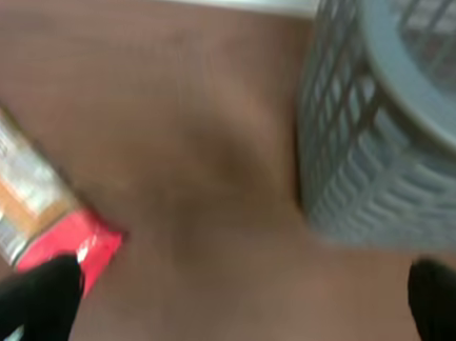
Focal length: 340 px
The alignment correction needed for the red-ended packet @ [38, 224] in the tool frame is 0.19m to the left and 0.13m down.
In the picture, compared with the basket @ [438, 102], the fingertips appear lower.
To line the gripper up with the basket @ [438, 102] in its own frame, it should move 0.08m to the right and 0.03m up.
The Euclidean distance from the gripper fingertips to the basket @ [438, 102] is 0.10m.
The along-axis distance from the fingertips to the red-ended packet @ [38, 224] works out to 0.19m.
